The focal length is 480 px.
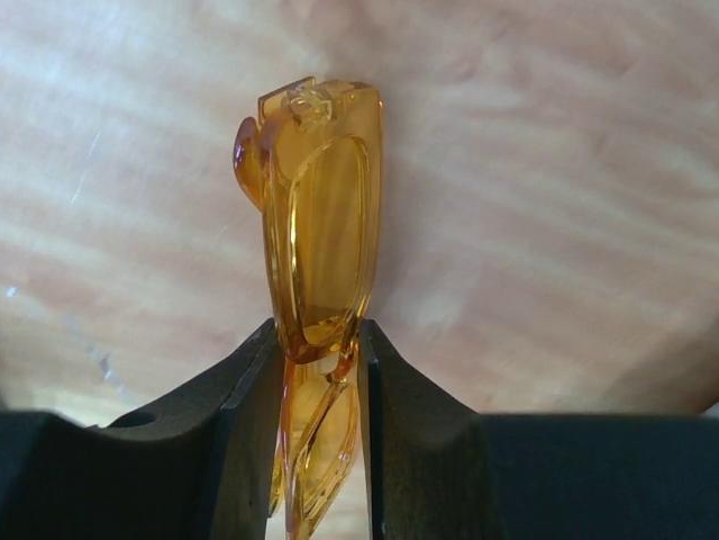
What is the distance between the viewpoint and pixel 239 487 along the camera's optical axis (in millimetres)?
80

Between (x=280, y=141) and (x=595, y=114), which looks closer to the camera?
(x=280, y=141)

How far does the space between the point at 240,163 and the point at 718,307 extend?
160 millimetres

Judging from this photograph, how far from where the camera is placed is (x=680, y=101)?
0.124m

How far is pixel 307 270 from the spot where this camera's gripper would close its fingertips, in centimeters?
3.5

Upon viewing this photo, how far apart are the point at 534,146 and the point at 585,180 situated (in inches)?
0.75

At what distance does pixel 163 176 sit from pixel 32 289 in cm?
5.7

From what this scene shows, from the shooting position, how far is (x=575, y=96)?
4.78 inches

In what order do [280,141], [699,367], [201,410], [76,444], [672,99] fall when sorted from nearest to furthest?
[76,444] < [201,410] < [280,141] < [672,99] < [699,367]

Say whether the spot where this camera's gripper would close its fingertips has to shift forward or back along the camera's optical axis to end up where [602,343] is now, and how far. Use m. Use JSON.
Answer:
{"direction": "forward", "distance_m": 0.020}

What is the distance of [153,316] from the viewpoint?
14.8 cm

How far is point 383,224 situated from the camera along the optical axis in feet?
0.448

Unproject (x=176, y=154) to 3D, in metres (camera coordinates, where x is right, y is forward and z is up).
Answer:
(-0.047, 0.121, 0.029)

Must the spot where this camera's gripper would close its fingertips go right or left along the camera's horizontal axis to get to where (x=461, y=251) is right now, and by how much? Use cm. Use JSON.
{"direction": "right", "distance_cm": 4.2}

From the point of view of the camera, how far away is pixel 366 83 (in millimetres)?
116

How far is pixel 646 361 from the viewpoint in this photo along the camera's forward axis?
17.5 cm

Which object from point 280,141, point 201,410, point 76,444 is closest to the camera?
point 76,444

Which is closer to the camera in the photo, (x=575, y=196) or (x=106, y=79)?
(x=106, y=79)

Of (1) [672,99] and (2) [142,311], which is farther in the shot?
(2) [142,311]

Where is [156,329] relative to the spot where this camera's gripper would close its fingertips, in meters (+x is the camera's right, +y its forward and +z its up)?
(-0.052, 0.001, 0.000)

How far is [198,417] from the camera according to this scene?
0.235ft

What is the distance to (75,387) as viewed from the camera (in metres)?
0.161

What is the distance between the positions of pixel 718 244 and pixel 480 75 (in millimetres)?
94

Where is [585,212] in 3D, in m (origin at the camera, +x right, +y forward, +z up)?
(0.064, 0.140, 0.016)

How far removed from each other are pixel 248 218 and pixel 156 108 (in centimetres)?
3.6

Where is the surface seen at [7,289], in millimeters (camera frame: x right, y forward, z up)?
(-105, 138, -6)

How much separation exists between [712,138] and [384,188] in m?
0.088
